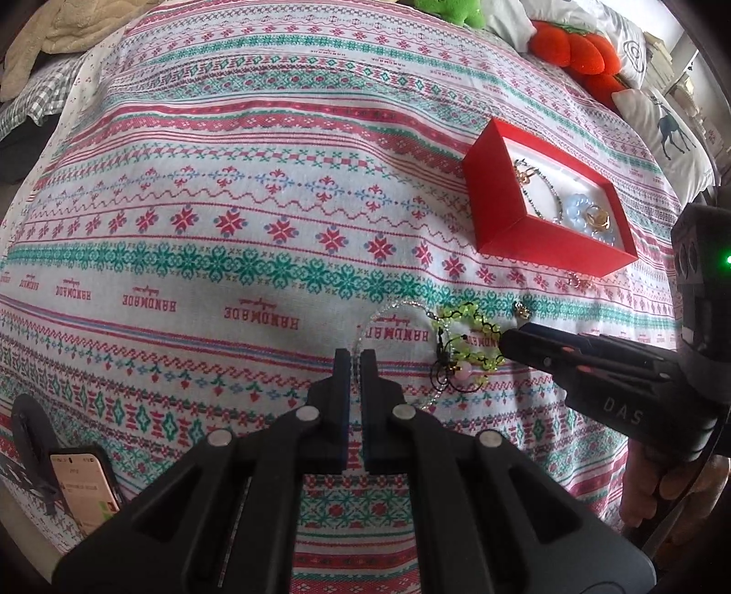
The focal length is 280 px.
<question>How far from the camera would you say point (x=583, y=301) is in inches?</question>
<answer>Approx. 7.6 in</answer>
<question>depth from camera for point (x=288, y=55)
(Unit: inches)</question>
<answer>Approx. 7.9 in</answer>
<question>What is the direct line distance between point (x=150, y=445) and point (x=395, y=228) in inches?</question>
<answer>Approx. 7.6 in</answer>
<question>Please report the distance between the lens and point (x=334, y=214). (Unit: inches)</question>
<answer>Approx. 6.3 in</answer>
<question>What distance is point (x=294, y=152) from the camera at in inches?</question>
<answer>Approx. 6.6 in</answer>
